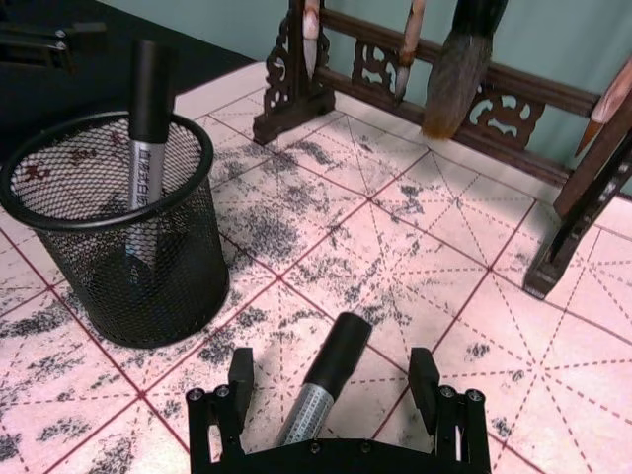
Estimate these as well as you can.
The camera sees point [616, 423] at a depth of 0.193 metres.
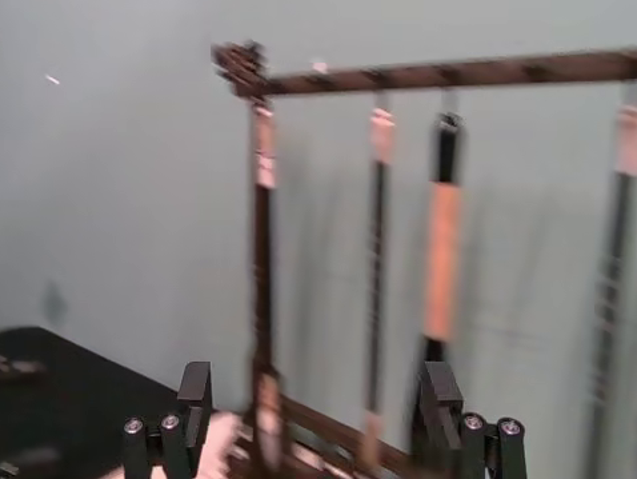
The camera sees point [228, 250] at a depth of 0.561 metres.
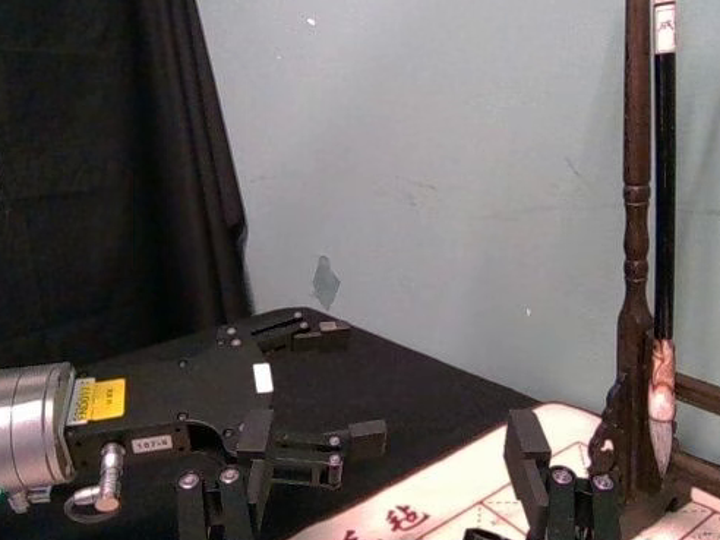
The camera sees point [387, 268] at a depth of 0.651 metres.
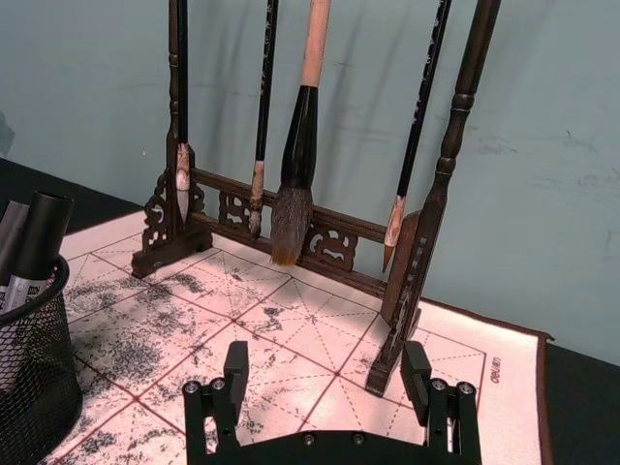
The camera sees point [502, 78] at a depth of 0.323 metres.
